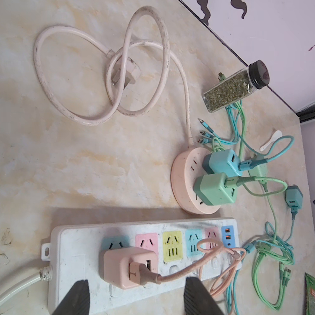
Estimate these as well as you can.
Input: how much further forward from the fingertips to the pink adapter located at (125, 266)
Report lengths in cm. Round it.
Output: 7 cm.
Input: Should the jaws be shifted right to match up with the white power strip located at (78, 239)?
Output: Nope.
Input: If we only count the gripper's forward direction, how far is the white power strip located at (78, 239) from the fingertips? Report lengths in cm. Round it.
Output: 9 cm.
